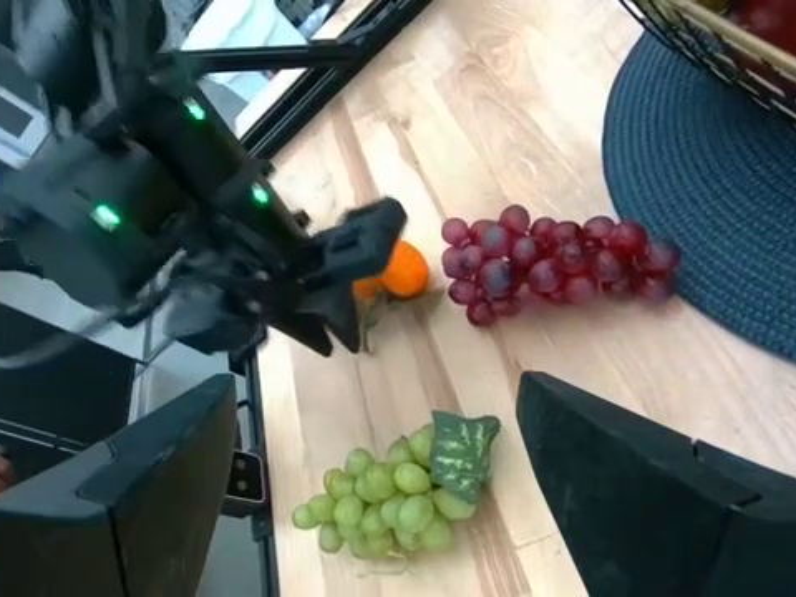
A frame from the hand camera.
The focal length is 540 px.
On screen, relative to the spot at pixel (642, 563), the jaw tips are higher.
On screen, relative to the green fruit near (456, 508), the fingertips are higher.
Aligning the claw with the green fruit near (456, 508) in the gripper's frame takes 6.1 centimeters to the right and 15.1 centimeters down.
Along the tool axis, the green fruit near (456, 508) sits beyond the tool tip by 13.6 centimeters.
